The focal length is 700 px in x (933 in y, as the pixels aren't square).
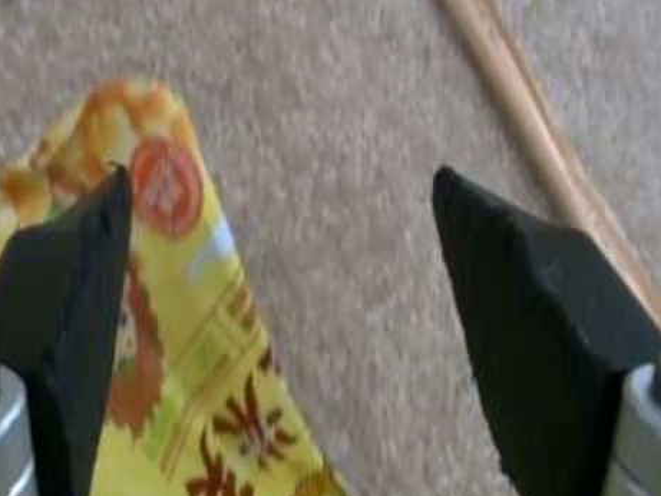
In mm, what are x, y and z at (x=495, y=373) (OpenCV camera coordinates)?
(25, 15, 115)

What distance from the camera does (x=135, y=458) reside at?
146mm

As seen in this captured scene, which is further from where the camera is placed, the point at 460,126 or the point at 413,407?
the point at 460,126

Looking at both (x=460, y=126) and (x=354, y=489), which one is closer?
(x=354, y=489)

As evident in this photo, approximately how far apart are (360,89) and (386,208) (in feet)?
0.13

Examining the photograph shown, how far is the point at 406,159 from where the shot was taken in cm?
25.8

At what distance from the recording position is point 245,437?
15.9 centimetres

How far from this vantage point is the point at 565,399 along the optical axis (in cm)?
9.5

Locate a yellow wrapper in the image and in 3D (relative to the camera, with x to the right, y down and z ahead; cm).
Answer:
(214, 429), at (-2.7, 3.1, 15.9)

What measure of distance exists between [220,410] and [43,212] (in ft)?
0.17

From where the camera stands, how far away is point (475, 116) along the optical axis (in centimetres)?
29.2

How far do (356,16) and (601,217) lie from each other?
11.1cm

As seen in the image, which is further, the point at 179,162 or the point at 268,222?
the point at 268,222

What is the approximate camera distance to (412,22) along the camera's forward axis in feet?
0.97

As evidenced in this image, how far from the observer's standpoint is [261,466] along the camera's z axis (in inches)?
6.30

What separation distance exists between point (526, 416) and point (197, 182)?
73 mm

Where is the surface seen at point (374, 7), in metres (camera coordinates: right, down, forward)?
(0.017, -0.073, 0.285)

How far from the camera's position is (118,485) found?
0.14 m
